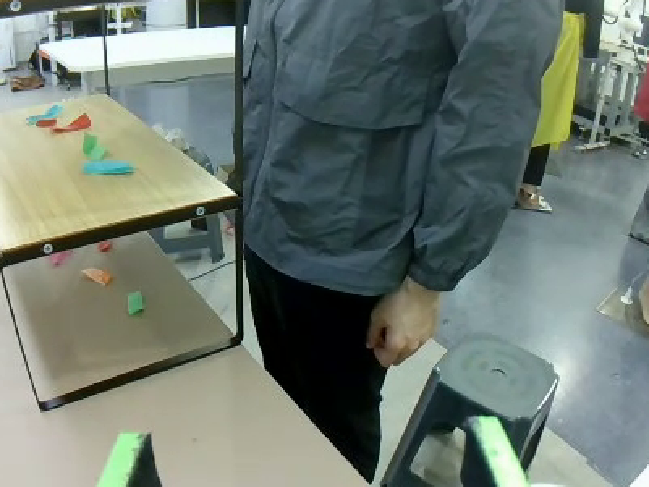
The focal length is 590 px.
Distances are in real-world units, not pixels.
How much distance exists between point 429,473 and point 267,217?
947 mm

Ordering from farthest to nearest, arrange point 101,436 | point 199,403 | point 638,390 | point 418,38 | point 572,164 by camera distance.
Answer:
point 572,164 > point 638,390 > point 418,38 > point 199,403 > point 101,436

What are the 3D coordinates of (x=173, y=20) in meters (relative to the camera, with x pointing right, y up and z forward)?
(-1.403, 2.148, 5.171)

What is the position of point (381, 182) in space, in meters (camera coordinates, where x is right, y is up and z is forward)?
(0.063, 0.069, 0.648)

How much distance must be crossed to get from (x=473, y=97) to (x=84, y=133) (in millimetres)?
418

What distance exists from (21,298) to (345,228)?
383 millimetres

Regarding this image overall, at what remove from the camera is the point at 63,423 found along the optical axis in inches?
17.78

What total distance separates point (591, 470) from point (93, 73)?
2041 mm

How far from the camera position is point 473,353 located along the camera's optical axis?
129.4 centimetres

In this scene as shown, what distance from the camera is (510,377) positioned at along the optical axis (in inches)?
48.41

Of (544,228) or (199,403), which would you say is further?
(544,228)

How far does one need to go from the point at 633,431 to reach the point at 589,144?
3.171 meters

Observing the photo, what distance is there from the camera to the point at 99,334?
562mm

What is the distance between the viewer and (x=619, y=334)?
2.120m

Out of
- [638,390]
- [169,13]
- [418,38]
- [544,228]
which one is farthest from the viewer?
[169,13]

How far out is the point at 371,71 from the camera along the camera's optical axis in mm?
592

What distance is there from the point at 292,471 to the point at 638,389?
183.1 cm

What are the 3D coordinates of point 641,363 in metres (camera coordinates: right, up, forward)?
(1.213, -0.436, 1.964)

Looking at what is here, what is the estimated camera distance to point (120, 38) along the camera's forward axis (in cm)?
220.6

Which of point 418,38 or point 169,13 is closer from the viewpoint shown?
point 418,38

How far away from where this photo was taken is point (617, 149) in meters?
4.422

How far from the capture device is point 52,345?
1.767 feet
